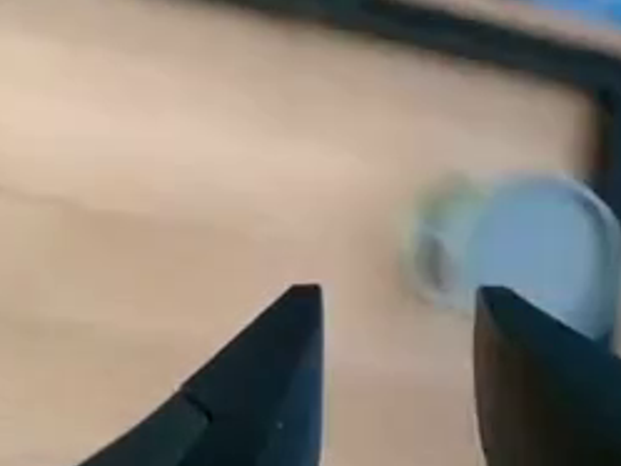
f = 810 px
Compared to pixel (128, 447), how much farther from the lens is pixel (437, 277) (centimetres)?
30.9

Report the depth value at pixel (485, 130). [centimetres]
37.3

Estimate how far from the lens pixel (250, 88) is. [centimetres]
35.3

